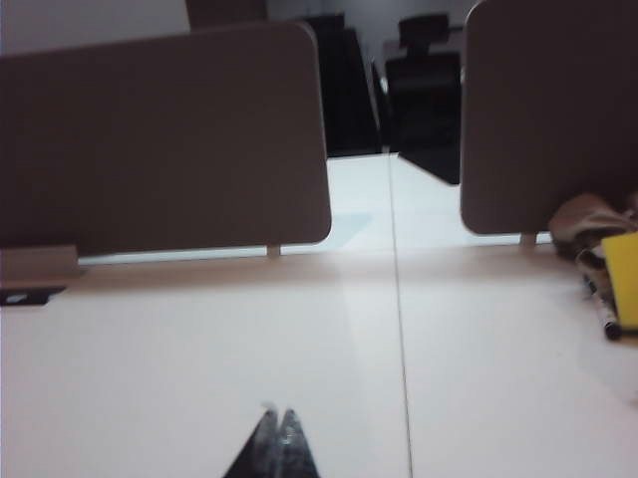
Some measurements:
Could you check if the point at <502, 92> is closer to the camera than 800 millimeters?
yes
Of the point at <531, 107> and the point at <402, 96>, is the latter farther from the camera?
yes
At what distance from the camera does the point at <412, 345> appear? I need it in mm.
495
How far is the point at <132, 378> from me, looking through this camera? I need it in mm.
490
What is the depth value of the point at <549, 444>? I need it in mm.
359
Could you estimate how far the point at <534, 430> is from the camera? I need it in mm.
374
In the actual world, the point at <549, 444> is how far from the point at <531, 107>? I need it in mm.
435
